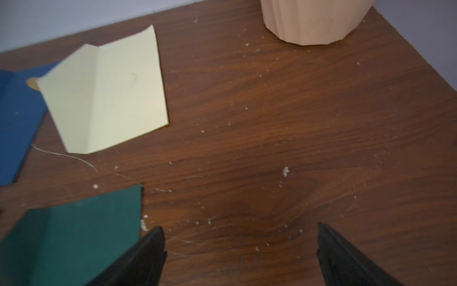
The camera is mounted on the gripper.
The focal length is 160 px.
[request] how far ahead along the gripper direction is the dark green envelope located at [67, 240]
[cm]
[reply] 5.1 centimetres.
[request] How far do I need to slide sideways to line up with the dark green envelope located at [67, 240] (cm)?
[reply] 19.3 centimetres to the left.
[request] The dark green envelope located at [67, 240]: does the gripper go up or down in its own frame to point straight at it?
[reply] Down.
